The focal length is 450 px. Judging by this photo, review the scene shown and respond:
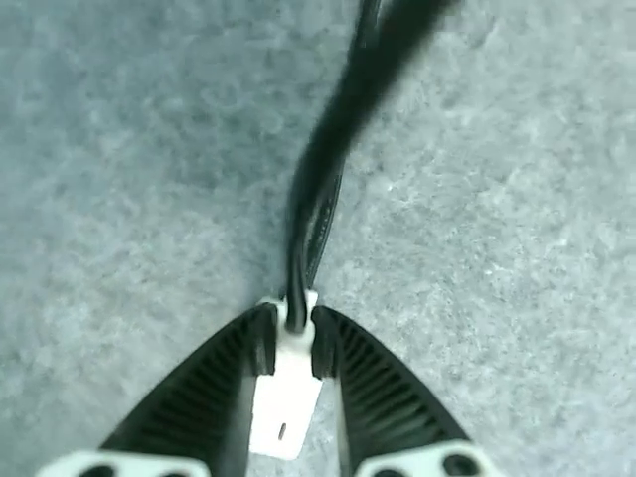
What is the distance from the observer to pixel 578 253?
0.485 feet

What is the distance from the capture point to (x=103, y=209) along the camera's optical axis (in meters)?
0.12

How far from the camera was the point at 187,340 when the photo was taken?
13.6cm

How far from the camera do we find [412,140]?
13.2 cm

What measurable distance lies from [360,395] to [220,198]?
0.07 m

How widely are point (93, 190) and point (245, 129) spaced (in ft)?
0.14

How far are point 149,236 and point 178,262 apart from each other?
1.1cm

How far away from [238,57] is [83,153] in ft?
0.16

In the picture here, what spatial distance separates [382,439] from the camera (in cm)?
8.3

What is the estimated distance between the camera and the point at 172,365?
0.451 feet

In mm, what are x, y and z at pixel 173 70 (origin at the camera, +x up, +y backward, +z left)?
(44, -118, 41)

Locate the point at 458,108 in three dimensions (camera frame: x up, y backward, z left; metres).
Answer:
(0.038, -0.131, -0.038)

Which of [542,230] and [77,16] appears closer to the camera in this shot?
[77,16]

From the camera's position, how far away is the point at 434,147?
0.13 m

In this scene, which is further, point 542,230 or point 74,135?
point 542,230

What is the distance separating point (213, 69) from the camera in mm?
119

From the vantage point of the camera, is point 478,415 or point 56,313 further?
point 478,415

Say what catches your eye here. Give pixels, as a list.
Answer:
- white connector (283,398)
